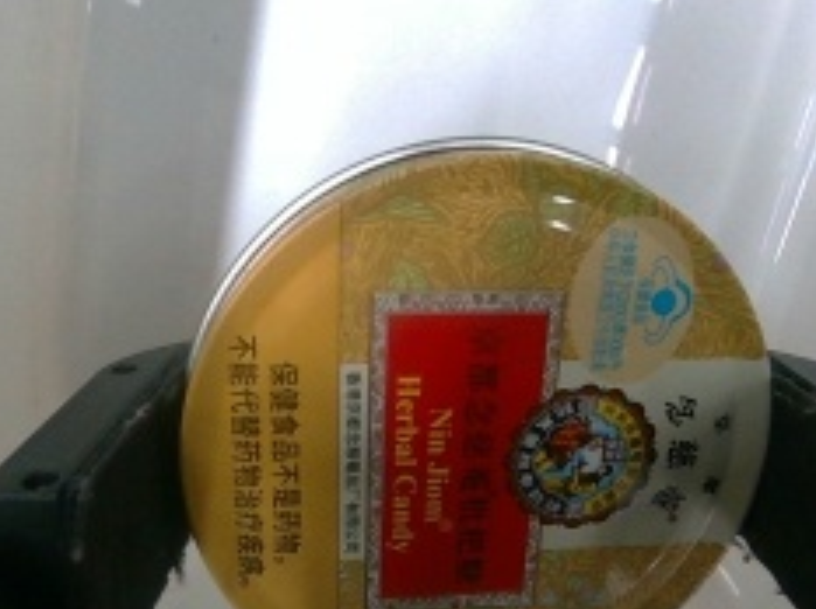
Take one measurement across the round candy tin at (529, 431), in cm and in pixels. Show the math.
Physical span ≈ 6.6 cm
Edge pixels: (190, 375), (757, 470)
Span in the image = √((757 − 190)² + (470 − 375)²) = 575 px
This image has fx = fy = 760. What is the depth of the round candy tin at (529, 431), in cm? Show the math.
Depth = focal length × physical span / span in the image = 760 × 6.6 / 575 = 8.7 cm
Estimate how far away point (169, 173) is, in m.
0.156
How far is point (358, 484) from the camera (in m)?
0.084
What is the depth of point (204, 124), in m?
0.154
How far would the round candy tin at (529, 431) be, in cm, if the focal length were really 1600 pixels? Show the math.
Depth = focal length × physical span / span in the image = 1600 × 6.6 / 575 = 18.4 cm
